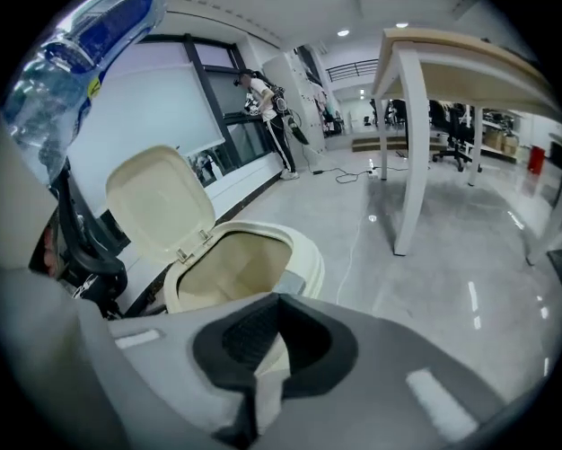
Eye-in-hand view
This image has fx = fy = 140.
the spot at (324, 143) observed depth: 2.29 metres
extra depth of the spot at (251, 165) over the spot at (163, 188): 1.39 metres
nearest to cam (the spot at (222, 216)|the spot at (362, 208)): the spot at (362, 208)
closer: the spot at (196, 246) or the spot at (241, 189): the spot at (196, 246)
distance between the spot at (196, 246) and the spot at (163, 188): 0.15 metres
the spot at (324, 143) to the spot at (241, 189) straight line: 1.91 metres
